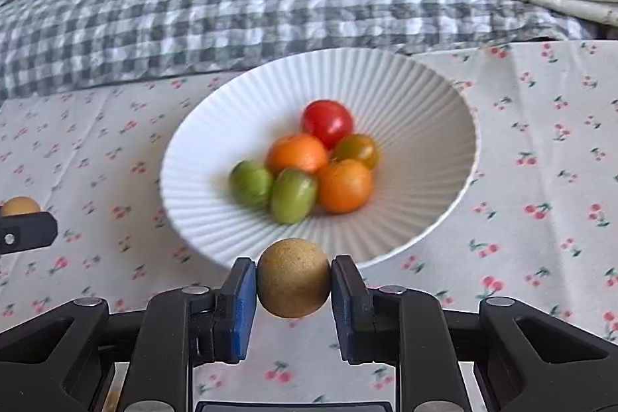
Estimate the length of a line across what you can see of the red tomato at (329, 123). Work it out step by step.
Actual size ≈ 3.7 cm
Edge pixels: (306, 106), (347, 136)
Size in pixels = √((347 - 306)² + (136 - 106)²) = 51 px
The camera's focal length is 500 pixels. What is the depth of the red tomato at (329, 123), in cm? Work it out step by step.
Depth = focal length · actual size / size in pixels = 500 · 3.7 / 51 = 36.3 cm
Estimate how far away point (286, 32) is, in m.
0.460
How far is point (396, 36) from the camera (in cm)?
42.9
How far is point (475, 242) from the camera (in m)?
0.289
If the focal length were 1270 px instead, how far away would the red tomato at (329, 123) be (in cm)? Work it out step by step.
Depth = focal length · actual size / size in pixels = 1270 · 3.7 / 51 = 92.1 cm
